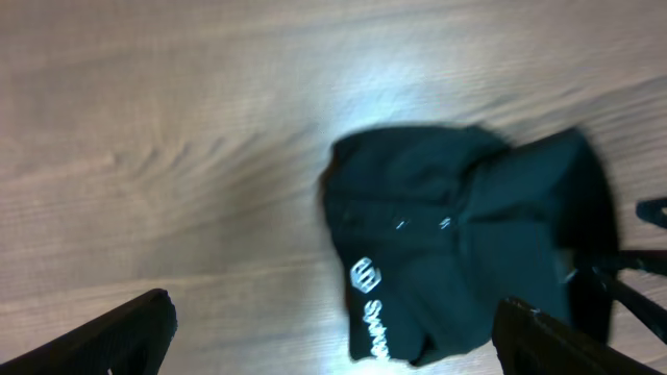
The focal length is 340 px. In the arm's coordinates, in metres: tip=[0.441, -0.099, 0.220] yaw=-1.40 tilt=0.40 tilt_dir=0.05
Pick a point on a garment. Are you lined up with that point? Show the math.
Garment: at (460, 211)
Going straight down, the gripper lands at: (322, 217)
Error right in the image ≈ 0.101 m
Error up in the image ≈ 0.009 m
Image right, in the arm's axes = (cos(yaw), sin(yaw)) = (cos(-1.40), sin(-1.40)) = (0.170, -0.985)
Image up, in the arm's axes = (-sin(yaw), cos(yaw)) = (0.985, 0.170)
Move = error right × image right + error up × image up = 0.101 × (0.170, -0.985) + 0.009 × (0.985, 0.170) = (0.026, -0.098) m
Target = tip + move = (0.441, -0.099) + (0.026, -0.098) = (0.467, -0.197) m
Length of the move = √(0.026² + (-0.098)²) = 0.101 m
Lined up (within 0.02 m)? 0.101 ≥ 0.02, so no
